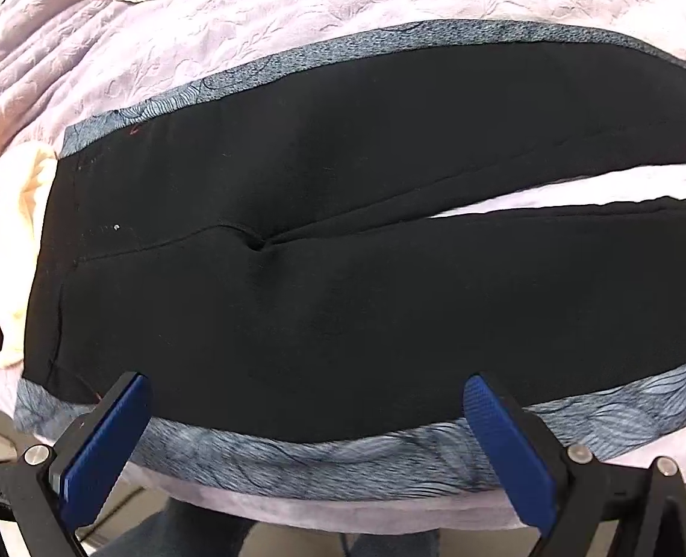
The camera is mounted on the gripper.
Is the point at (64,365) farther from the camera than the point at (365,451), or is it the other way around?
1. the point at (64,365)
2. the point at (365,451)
1
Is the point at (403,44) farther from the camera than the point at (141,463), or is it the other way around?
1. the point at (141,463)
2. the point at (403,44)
2
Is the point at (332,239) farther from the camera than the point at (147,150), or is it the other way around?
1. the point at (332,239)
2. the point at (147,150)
2
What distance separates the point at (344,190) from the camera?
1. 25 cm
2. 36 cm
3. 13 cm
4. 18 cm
1
